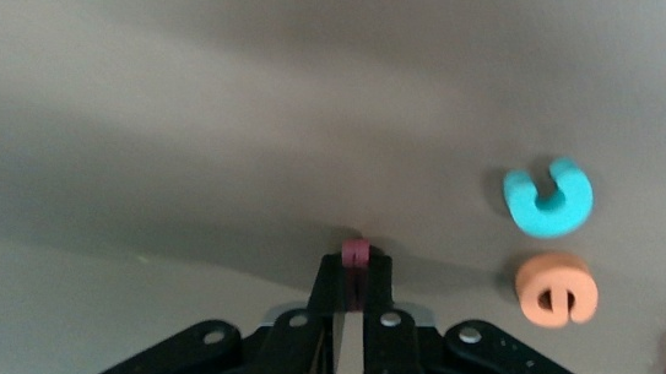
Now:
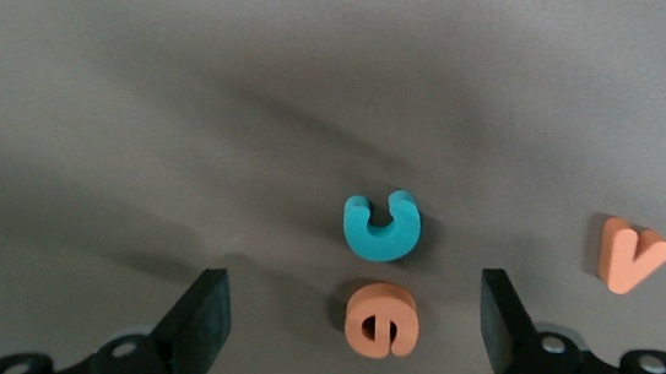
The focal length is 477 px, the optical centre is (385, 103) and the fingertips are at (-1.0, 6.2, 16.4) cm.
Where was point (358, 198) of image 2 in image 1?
[517, 173]
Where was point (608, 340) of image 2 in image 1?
out of view
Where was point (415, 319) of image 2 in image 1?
[593, 286]
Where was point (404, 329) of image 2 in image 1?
[582, 297]
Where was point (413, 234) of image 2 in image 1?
[586, 206]
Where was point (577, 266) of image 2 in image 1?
out of view
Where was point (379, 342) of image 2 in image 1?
[557, 312]
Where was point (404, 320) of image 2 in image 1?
[581, 288]
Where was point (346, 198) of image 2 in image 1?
[503, 172]
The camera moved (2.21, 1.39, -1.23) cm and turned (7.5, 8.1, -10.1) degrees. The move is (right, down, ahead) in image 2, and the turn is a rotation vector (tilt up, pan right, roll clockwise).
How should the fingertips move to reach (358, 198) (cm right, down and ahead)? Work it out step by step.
In image 1: (517, 173)
Lens distortion: small
Without the rotation = (517, 173) rotated by (-7.5, -8.1, 10.1) degrees = (430, 252)
Shift in x = 430 − 358 = 72 px
Pixels from centre = 430 − 385 = 45 px
Depth = (focal length × move right − pixels from centre × move ahead) ÷ shift = (477 × 2.21 − 45 × (-1.23)) ÷ 72 = (1054.17 − (-55.35)) ÷ 72 = 1109.52 ÷ 72 = 15.4 cm
Right of the camera = (x − centre x) × depth ÷ focal length = (358 − 385) × 15.4 ÷ 477 = -0.9 cm
Down from the camera = (y − centre y) × depth ÷ focal length = (198 − 103) × 15.4 ÷ 477 = 3.1 cm
From the fingertips = (right, down, depth) − fingertips = (-0.9, 3.1, 15.4) − (-1.0, 6.2, 16.4) = (0.1, -3.1, -1.0) cm
Between the fingers? no
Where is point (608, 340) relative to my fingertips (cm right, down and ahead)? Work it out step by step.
In image 1: out of view, so can't triangulate
Estimated depth ≈ 17.6 cm
Right of the camera ≈ 8.4 cm
Down from the camera ≈ 8.8 cm
From the fingertips = (right, down, depth) − fingertips = (8.4, 8.8, 17.6) − (-1.0, 6.2, 16.4) = (9.4, 2.6, 1.2) cm
Between the fingers? no
